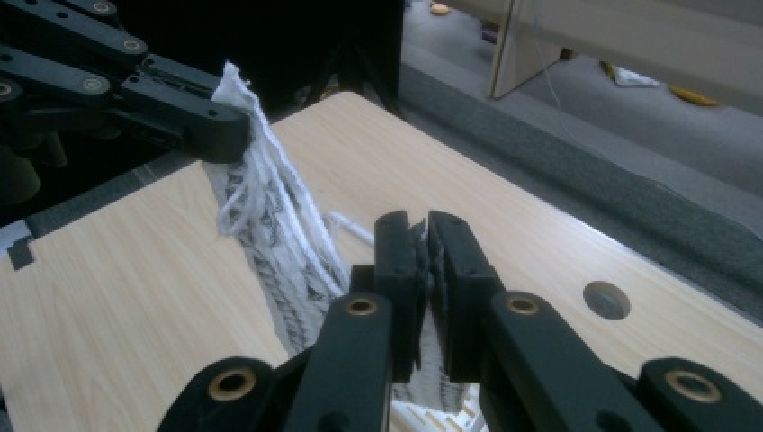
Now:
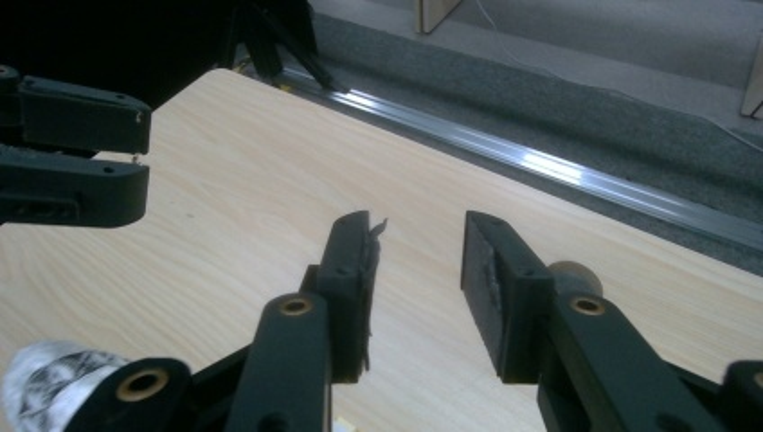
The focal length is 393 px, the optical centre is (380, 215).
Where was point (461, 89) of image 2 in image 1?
[518, 152]
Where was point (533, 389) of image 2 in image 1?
hidden
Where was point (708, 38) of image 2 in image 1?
[758, 156]
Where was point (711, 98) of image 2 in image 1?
[754, 209]
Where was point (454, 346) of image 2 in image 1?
hidden
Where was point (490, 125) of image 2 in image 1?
[539, 189]
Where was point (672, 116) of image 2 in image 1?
[712, 217]
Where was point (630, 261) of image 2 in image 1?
[655, 293]
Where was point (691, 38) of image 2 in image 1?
[742, 152]
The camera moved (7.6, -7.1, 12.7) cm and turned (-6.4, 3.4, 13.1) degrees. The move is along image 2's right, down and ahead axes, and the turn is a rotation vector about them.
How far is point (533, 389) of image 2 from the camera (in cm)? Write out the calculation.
Match in image 1: hidden, so can't triangulate
Depth ≈ 28.7 cm
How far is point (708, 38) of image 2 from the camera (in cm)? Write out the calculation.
Match in image 1: (758, 156)
Lens distortion: small
With the camera's turn undone = (758, 156) rotated by (6.4, -3.4, -13.1) degrees = (700, 34)
Disparity in x = 700 - 708 = -8 px, too small to triangulate
Depth ≈ 145.7 cm
